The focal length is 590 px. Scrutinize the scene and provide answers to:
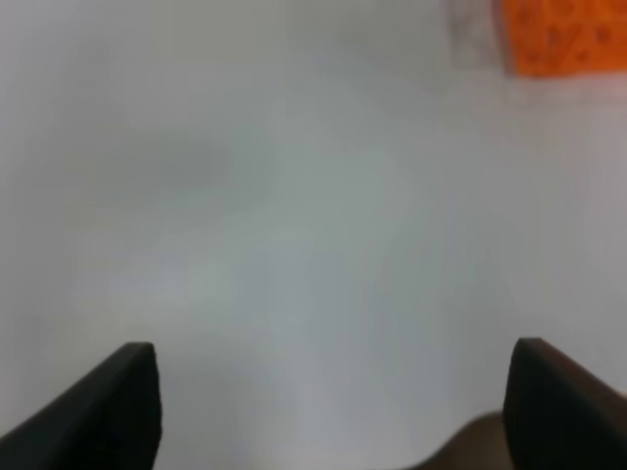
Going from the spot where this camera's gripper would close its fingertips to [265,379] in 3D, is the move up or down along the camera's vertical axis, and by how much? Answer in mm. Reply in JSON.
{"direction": "down", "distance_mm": 49}

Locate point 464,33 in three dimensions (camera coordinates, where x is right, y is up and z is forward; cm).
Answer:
(10.4, 14.6, 42.5)

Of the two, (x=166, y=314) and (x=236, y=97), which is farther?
(x=236, y=97)

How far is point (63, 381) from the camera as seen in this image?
32.9cm

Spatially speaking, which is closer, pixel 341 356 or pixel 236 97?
pixel 341 356

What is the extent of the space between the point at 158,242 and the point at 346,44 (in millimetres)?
189

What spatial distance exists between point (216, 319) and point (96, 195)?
0.358 ft

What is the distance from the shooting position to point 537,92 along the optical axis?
16.23 inches

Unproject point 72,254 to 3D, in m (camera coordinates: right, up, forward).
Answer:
(-0.146, -0.009, 0.354)

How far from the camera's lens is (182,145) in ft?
1.258

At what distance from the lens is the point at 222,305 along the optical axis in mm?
349

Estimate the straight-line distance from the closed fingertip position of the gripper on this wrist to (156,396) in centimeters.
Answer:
3.7

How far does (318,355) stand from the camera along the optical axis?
1.118 ft

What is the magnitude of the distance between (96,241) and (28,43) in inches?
6.02

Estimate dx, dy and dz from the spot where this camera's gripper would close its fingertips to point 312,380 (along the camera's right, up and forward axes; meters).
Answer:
(-0.007, -0.050, 0.212)

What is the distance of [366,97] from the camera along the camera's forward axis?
0.404 meters

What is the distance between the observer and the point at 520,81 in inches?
16.32

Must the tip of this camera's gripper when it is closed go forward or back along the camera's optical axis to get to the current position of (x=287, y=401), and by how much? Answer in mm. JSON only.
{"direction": "forward", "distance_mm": 207}

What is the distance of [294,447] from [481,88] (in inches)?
10.43

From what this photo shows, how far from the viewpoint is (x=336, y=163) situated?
385mm

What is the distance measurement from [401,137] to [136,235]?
18.0cm

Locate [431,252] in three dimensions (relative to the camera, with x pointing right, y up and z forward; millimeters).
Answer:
(70, -8, 368)

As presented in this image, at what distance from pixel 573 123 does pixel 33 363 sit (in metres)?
0.368

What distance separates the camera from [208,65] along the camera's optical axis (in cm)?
40.5
